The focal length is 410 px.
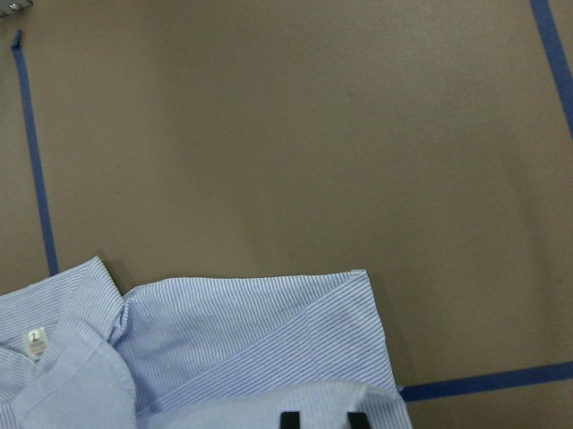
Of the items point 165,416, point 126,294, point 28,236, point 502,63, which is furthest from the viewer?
point 28,236

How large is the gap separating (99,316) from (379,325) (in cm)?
21.5

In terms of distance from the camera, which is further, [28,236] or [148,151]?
[28,236]

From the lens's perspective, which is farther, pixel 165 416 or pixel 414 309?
pixel 165 416

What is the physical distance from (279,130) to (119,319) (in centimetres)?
19.0

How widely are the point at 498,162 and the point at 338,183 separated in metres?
0.10

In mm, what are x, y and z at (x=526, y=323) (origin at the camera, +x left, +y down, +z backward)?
(-145, 67, -251)

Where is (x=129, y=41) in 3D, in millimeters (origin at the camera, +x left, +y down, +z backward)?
(130, -141, -339)

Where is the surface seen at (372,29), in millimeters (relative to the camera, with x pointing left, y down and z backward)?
(-59, -128, -287)

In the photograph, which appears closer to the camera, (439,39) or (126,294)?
(439,39)

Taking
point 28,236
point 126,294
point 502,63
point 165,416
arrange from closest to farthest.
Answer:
point 502,63
point 165,416
point 126,294
point 28,236

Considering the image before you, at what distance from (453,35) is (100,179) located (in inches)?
11.16

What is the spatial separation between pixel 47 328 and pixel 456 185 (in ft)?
1.09

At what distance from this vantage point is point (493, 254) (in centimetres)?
25.8

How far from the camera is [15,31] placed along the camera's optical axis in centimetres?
37.0

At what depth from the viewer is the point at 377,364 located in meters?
0.26

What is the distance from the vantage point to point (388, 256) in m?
0.27

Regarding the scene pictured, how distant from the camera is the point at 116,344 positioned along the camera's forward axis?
32.0 centimetres

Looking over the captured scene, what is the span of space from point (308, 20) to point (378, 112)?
0.286ft

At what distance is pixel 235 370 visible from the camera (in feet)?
0.95

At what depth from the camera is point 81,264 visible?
0.34 metres

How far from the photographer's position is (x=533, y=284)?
25.2cm

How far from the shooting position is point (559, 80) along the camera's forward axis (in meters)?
0.26
